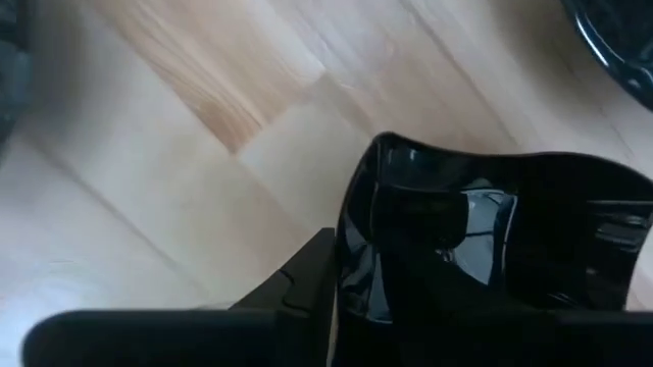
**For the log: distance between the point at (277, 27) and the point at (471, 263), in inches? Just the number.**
3.9

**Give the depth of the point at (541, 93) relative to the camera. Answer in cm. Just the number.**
11.5

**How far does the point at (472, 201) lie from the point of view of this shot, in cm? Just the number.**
10.3

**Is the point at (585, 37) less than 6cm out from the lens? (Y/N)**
N

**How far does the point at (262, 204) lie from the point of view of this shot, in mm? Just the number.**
117

